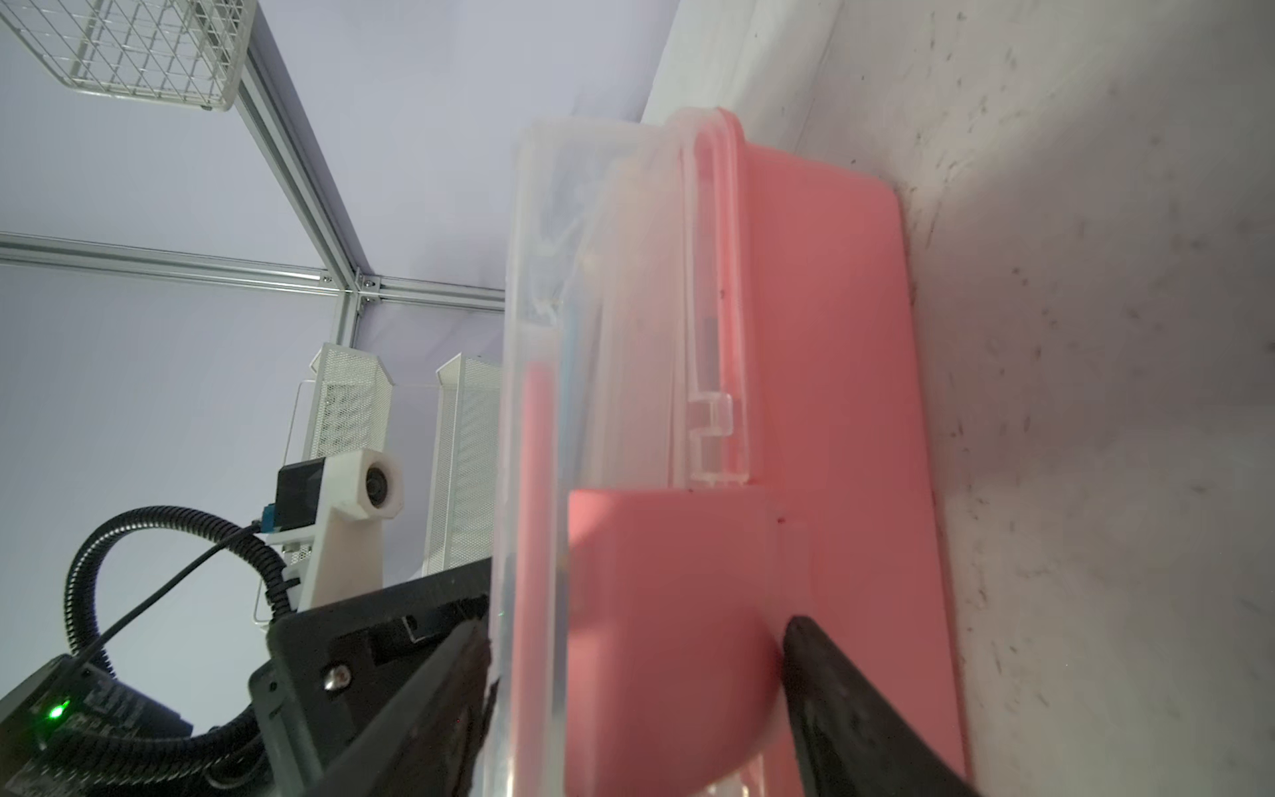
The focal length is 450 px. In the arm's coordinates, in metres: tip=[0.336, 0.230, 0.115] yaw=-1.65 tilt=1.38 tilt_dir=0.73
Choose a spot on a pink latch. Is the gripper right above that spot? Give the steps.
Pink latch: pixel (663, 552)
Where the gripper would land: (997, 625)
Offset right in the picture ≈ 0.018 m, after correcting for the viewing angle (in raw pixels, the point is left of the landing spot)
Offset up in the picture ≈ 0.018 m
Picture right, in the arm's axes = (cos(yaw), sin(yaw)) = (cos(-1.65), sin(-1.65)) = (-0.079, -0.997)
Picture up, in the arm's axes = (-sin(yaw), cos(yaw)) = (0.997, -0.079)
Move = offset right × picture right + offset up × picture up = 0.018 × (-0.079, -0.997) + 0.018 × (0.997, -0.079) = (0.017, -0.019) m
New position = tip + move = (0.336, 0.230) + (0.017, -0.019) = (0.353, 0.211) m
Length of the move = √(0.017² + (-0.019)²) = 0.025 m
Lined up (within 0.02 m)? 0.025 ≥ 0.02, so no
